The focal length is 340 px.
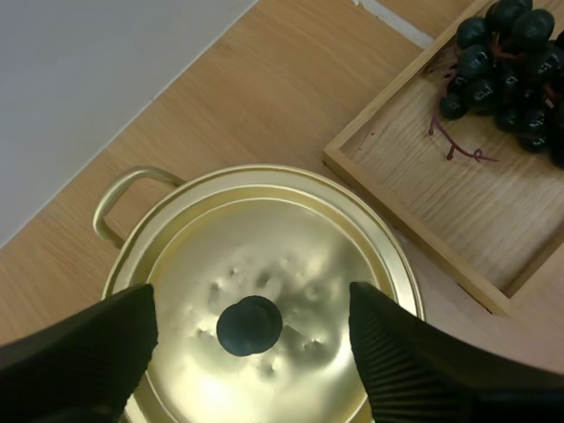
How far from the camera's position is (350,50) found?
0.32 meters

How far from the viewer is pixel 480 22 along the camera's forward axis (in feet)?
0.78

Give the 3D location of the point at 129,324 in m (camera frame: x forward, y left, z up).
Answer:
(0.097, 0.045, -0.033)

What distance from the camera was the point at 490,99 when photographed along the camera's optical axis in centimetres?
24.0

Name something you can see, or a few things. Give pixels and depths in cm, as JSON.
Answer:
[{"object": "knob", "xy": [248, 325], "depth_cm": 17.2}, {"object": "lid", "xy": [265, 256], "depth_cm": 20.7}]

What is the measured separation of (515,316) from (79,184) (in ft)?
1.27

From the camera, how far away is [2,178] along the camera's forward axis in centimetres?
24.5

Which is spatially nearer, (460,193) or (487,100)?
(487,100)

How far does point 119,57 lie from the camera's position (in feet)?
0.81

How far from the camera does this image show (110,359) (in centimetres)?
8.7

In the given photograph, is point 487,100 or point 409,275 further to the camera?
point 487,100

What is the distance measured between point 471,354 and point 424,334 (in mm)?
11

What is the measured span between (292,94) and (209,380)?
24.5cm

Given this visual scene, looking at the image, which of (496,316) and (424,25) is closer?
(496,316)

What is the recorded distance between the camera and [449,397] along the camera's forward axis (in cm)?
5.5

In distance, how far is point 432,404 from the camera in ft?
0.20

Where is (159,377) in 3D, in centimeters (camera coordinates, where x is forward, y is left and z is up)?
(19.8, 7.5, -9.7)

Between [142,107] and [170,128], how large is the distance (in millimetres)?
37
